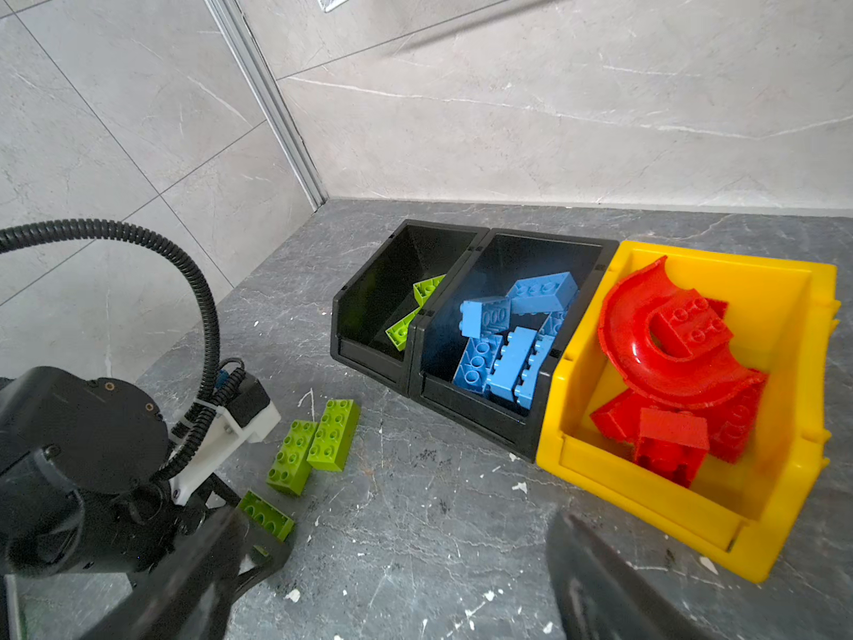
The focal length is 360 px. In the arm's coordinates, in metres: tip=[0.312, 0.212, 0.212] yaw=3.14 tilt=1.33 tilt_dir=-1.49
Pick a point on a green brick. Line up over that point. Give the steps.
Green brick: pixel (291, 470)
Going straight down, the gripper lands: below the image
Error right in the image ~ -0.163 m
Error up in the image ~ 0.131 m
Image right, in the arm's axes = (cos(yaw), sin(yaw)) = (cos(3.14), sin(3.14)) = (-1.000, 0.002)
Image up, in the arm's axes = (-sin(yaw), cos(yaw)) = (-0.002, -1.000)
Move = error right * image right + error up * image up = -0.163 * (-1.000, 0.002) + 0.131 * (-0.002, -1.000) = (0.163, -0.131) m
New position = tip + move = (0.312, 0.212) + (0.163, -0.131) = (0.475, 0.081) m
Length of the move = sqrt(0.163**2 + (-0.131)**2) = 0.209 m
Lined up to begin with (within 0.02 m)? 0.209 >= 0.02, so no
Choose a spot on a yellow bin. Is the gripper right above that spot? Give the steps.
Yellow bin: pixel (732, 516)
Going straight down, the gripper lands: below the image
Error right in the image ~ 0.140 m
Error up in the image ~ 0.038 m
Image right, in the arm's axes = (cos(yaw), sin(yaw)) = (cos(3.14), sin(3.14)) = (-1.000, 0.002)
Image up, in the arm's axes = (-sin(yaw), cos(yaw)) = (-0.002, -1.000)
Move = error right * image right + error up * image up = 0.140 * (-1.000, 0.002) + 0.038 * (-0.002, -1.000) = (-0.140, -0.038) m
New position = tip + move = (0.312, 0.212) + (-0.140, -0.038) = (0.172, 0.174) m
Length of the move = sqrt((-0.140)**2 + (-0.038)**2) = 0.145 m
Lined up (within 0.02 m)? 0.145 >= 0.02, so no
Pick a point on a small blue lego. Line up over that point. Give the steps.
Small blue lego: pixel (487, 312)
Going straight down, the gripper lands: below the image
Error right in the image ~ 0.048 m
Error up in the image ~ 0.215 m
Image right, in the arm's axes = (cos(yaw), sin(yaw)) = (cos(3.14), sin(3.14)) = (-1.000, 0.002)
Image up, in the arm's axes = (-sin(yaw), cos(yaw)) = (-0.002, -1.000)
Move = error right * image right + error up * image up = 0.048 * (-1.000, 0.002) + 0.215 * (-0.002, -1.000) = (-0.048, -0.215) m
New position = tip + move = (0.312, 0.212) + (-0.048, -0.215) = (0.264, -0.003) m
Length of the move = sqrt((-0.048)**2 + (-0.215)**2) = 0.220 m
Lined up to begin with (within 0.02 m)? 0.220 >= 0.02, so no
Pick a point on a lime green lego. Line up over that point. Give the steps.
Lime green lego: pixel (334, 436)
Going straight down, the gripper lands: below the image
Error right in the image ~ -0.121 m
Error up in the image ~ 0.154 m
Image right, in the arm's axes = (cos(yaw), sin(yaw)) = (cos(3.14), sin(3.14)) = (-1.000, 0.002)
Image up, in the arm's axes = (-sin(yaw), cos(yaw)) = (-0.002, -1.000)
Move = error right * image right + error up * image up = -0.121 * (-1.000, 0.002) + 0.154 * (-0.002, -1.000) = (0.121, -0.154) m
New position = tip + move = (0.312, 0.212) + (0.121, -0.154) = (0.433, 0.058) m
Length of the move = sqrt(0.121**2 + (-0.154)**2) = 0.196 m
Lined up to begin with (within 0.02 m)? 0.196 >= 0.02, so no
